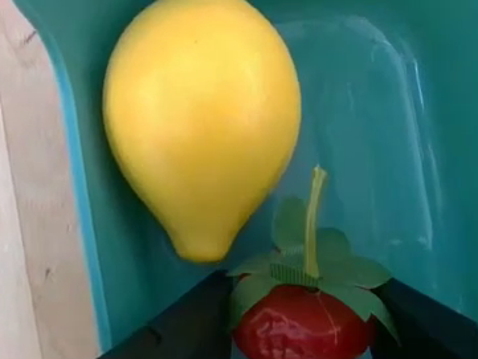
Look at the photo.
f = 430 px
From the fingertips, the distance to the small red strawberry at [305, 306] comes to 22 mm.
